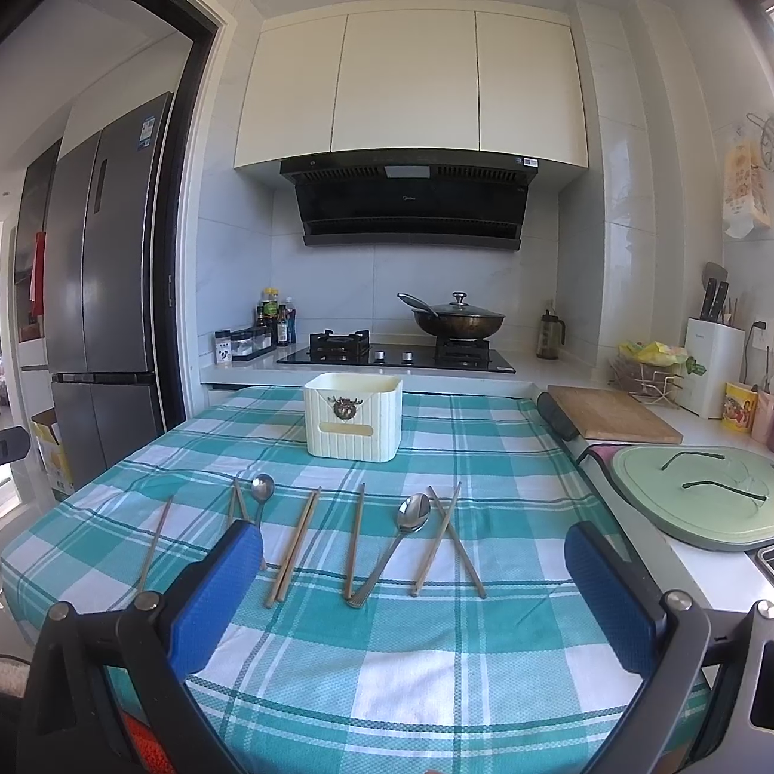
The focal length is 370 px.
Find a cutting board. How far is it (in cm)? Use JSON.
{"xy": [615, 416], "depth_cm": 63.6}
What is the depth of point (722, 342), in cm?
64.4
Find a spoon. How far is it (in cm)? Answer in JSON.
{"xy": [412, 513], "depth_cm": 45.4}
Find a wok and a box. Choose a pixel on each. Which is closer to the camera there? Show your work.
Wok: pixel (455, 319), depth ≈ 110.5 cm
Box: pixel (353, 413), depth ≈ 59.3 cm
Depths: 59.3 < 110.5
Closer to the camera: box
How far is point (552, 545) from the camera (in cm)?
40.6
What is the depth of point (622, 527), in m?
0.402
